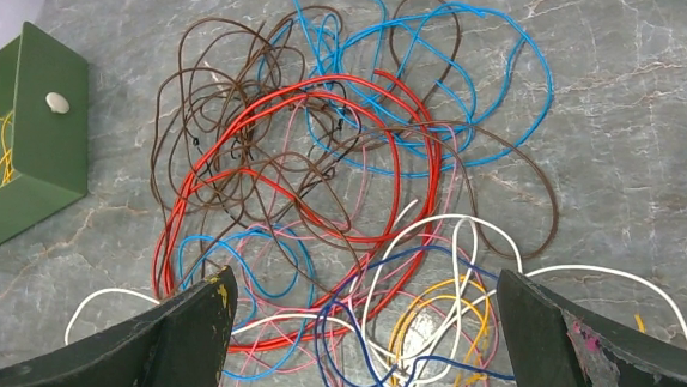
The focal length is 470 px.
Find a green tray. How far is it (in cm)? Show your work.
Position in the image: (32, 67)
Opposite edges: (40, 30), (40, 221)
Span in the image = 221 - 30 = 191 px
True span ≈ 19.5 cm
Depth = focal length · true span / span in the image = 470 · 19.5 / 191 = 48.0 cm
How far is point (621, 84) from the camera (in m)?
0.270
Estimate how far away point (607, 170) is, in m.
0.259
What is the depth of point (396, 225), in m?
0.301
